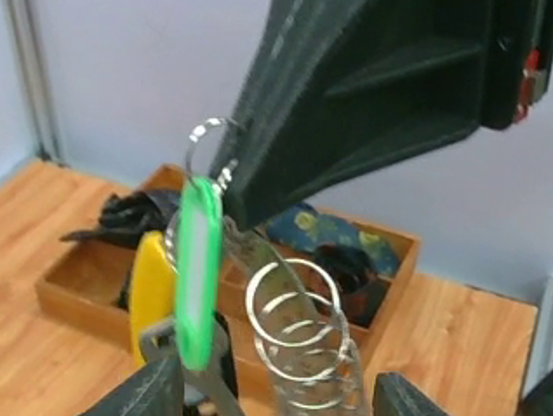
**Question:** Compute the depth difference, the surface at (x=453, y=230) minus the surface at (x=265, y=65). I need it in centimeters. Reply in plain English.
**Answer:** I'd say 67.4 centimetres.

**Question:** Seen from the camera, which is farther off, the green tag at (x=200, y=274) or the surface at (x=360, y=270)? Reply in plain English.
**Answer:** Probably the surface at (x=360, y=270).

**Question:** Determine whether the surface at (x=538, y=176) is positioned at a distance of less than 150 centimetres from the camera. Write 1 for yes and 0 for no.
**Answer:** 1

